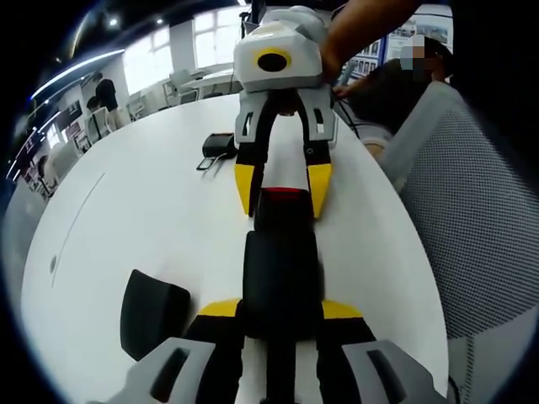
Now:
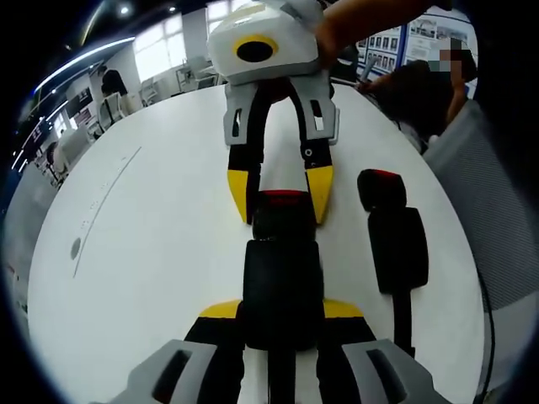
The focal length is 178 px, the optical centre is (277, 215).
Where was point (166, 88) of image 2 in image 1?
[153, 102]
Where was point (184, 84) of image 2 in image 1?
[170, 98]
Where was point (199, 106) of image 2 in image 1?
[158, 127]
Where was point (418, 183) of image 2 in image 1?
[360, 193]
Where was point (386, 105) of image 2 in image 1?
[359, 110]
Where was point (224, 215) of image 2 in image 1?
[137, 237]
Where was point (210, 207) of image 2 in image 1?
[130, 230]
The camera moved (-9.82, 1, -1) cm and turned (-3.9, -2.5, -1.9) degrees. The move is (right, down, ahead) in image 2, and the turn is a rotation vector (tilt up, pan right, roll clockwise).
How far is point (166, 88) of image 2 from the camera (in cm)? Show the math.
Match in image 1: (153, 102)
Lens distortion: too large to triangulate
Estimated depth ≈ 252.1 cm
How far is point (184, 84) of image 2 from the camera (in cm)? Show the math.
Match in image 1: (170, 98)
Lens distortion: too large to triangulate
Estimated depth ≈ 260.2 cm
